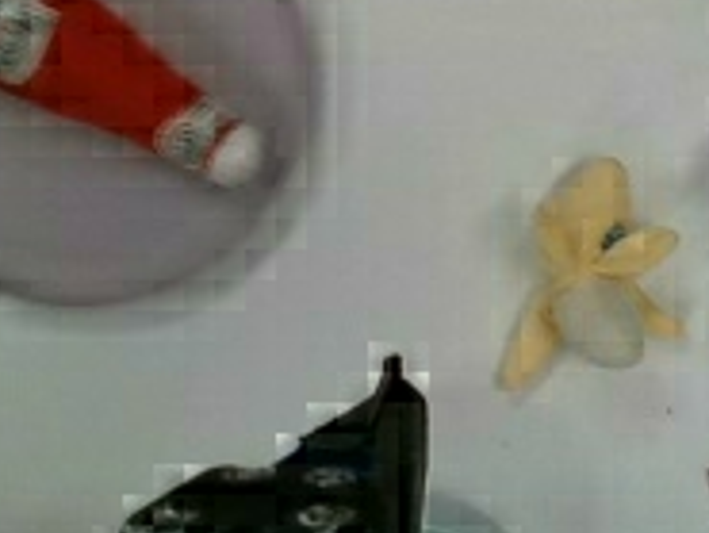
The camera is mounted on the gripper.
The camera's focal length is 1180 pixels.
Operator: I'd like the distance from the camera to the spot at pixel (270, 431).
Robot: 62.1 centimeters
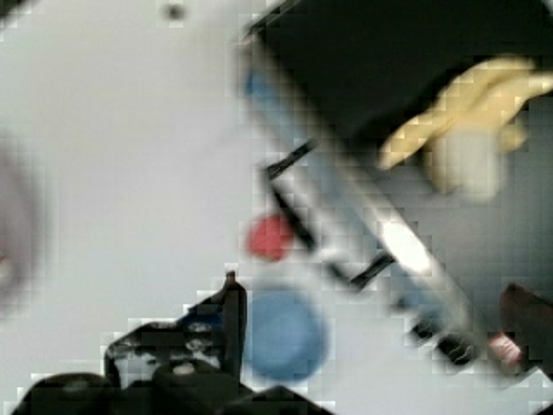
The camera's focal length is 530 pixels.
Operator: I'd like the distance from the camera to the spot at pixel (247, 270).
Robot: 59.8 centimeters
